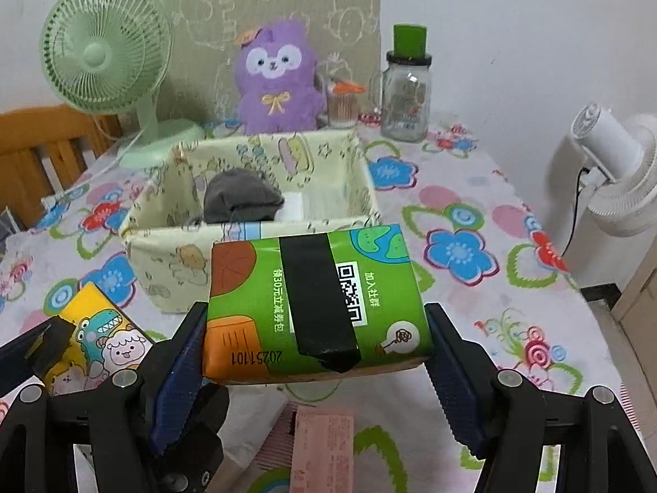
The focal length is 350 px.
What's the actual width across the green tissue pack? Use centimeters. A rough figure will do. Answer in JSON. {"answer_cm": 7}
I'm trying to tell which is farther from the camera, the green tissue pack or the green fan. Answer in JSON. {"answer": "green fan"}
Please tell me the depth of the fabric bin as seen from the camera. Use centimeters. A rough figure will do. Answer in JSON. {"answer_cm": 24}
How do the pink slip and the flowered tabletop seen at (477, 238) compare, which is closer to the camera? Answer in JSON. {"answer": "pink slip"}
